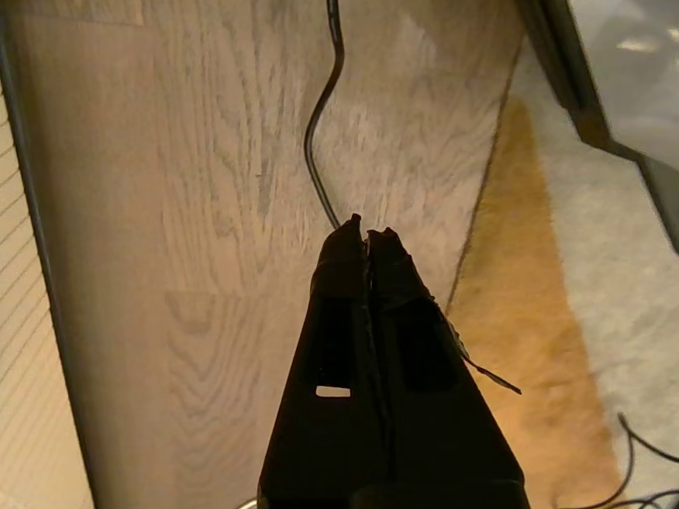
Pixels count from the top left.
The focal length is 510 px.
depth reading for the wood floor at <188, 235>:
56 cm.
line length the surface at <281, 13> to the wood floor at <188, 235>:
25 cm.
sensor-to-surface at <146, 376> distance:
67 cm.
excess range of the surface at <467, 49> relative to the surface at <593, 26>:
22 cm.
